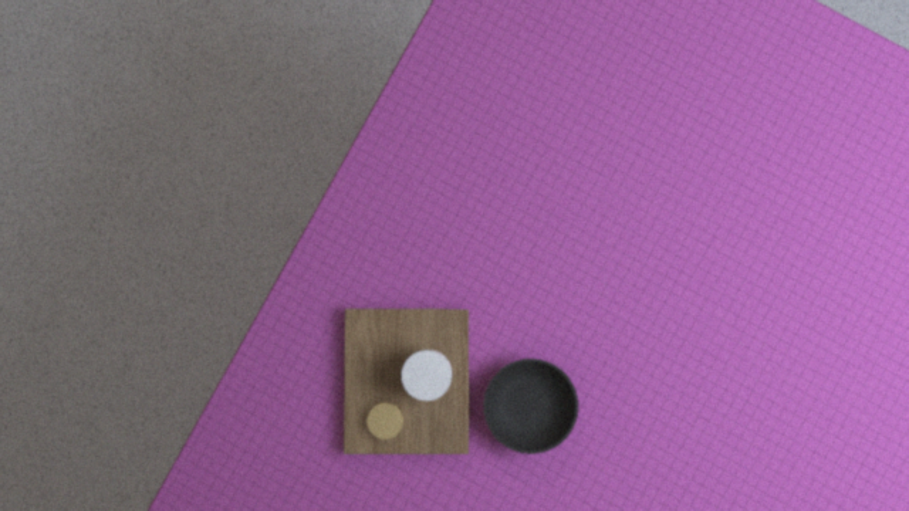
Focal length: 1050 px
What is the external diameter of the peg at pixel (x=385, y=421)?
3.4 centimeters
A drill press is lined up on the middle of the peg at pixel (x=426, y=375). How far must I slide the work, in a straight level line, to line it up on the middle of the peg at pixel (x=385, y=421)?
6.1 centimeters
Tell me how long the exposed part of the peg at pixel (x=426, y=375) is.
3.9 centimeters
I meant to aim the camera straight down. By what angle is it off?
3 degrees
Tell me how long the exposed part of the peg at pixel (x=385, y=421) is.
0.6 centimeters
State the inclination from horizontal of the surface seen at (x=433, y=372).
0 degrees
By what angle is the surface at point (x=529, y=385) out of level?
3 degrees
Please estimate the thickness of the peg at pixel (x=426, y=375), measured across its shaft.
4.7 centimeters
